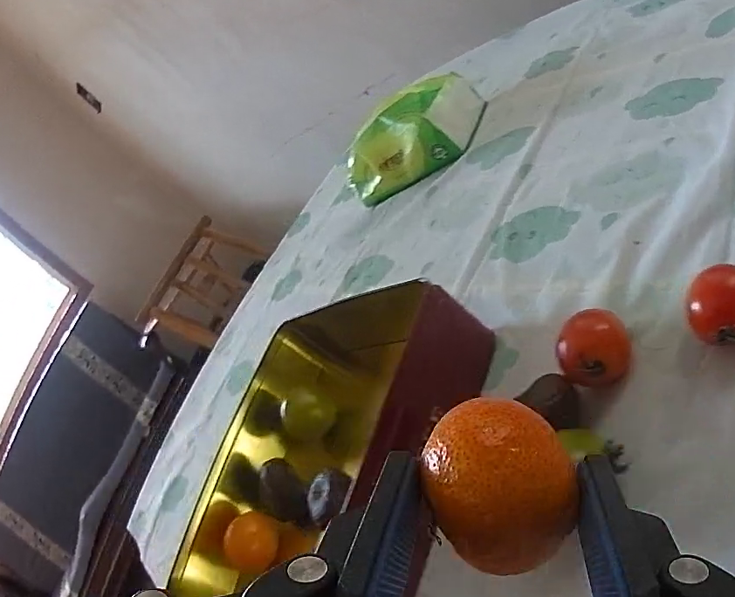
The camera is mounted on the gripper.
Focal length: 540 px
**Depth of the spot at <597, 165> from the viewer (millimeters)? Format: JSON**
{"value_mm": 305}

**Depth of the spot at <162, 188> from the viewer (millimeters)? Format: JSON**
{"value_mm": 2927}

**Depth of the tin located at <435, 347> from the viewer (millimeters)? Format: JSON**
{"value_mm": 253}

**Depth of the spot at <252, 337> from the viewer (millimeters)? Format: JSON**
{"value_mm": 613}

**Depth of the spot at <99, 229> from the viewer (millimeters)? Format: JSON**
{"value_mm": 2786}

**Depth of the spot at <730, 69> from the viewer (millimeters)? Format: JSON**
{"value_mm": 260}

